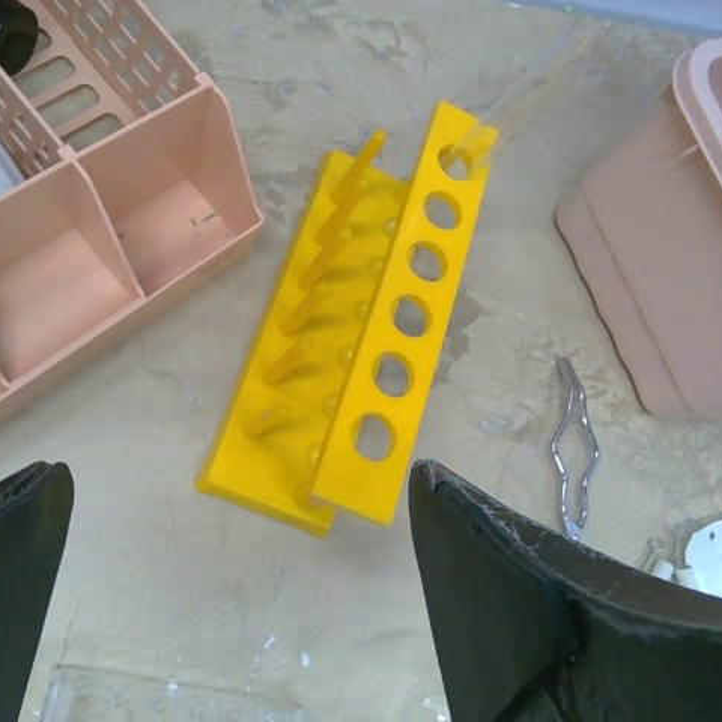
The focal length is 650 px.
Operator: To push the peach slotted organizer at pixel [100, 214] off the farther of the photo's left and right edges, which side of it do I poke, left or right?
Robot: left
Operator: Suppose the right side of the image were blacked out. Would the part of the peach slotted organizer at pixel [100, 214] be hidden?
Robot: no
